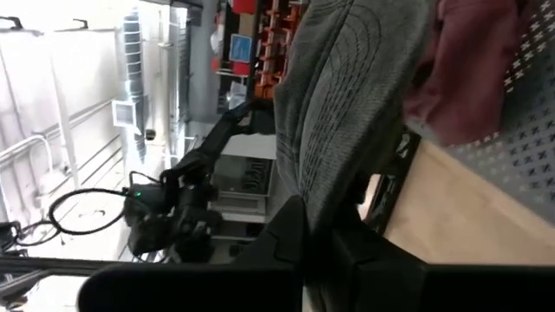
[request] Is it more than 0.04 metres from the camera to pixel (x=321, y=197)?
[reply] Yes.
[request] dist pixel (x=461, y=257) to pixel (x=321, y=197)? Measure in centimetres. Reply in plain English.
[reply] The straight-line distance between pixel (x=461, y=257) and pixel (x=321, y=197) is 49.9 centimetres.
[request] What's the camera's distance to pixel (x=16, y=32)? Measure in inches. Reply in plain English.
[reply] Pixel (x=16, y=32) lies at roughly 87.0 inches from the camera.
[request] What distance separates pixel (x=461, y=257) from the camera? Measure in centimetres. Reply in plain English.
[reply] Pixel (x=461, y=257) appears at a camera distance of 46.1 centimetres.
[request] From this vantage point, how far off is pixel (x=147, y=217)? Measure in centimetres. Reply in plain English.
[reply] The z-distance from the camera to pixel (x=147, y=217) is 40.4 centimetres.
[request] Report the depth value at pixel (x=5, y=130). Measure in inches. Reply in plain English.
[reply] Pixel (x=5, y=130) is at a depth of 87.6 inches.
